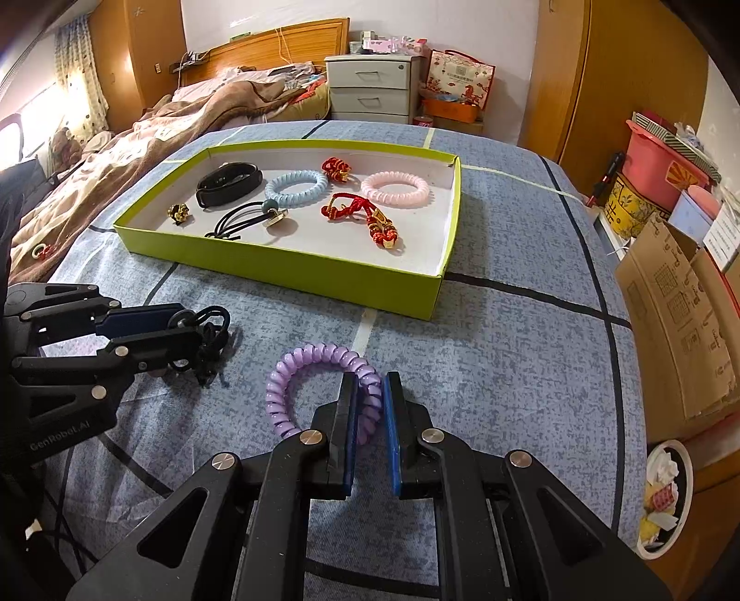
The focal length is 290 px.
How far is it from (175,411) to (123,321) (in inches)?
2.25

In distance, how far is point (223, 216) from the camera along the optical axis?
20.7 cm

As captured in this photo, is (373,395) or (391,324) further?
(391,324)

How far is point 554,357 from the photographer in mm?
128

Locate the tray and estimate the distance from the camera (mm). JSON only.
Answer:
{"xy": [319, 280], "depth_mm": 142}

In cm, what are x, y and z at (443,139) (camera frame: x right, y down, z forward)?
(9.3, -21.2, 29.8)

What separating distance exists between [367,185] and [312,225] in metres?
0.059

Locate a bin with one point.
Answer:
(666, 495)

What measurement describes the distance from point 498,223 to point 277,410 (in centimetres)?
19.7

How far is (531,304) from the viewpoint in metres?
0.149

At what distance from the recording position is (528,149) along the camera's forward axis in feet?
3.398

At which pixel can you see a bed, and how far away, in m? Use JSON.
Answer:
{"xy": [153, 139], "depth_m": 0.592}

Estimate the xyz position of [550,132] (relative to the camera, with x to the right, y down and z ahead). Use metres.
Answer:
(0.682, -0.665, 0.746)

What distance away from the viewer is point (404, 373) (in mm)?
129

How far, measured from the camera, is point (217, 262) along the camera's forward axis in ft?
0.517

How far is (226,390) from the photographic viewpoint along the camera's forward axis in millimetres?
123

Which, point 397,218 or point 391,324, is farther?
point 397,218

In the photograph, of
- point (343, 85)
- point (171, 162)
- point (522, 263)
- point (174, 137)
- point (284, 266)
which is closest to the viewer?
point (284, 266)

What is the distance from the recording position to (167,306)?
132mm

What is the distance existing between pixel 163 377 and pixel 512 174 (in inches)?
13.60

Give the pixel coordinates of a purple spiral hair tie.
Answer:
[303, 370]
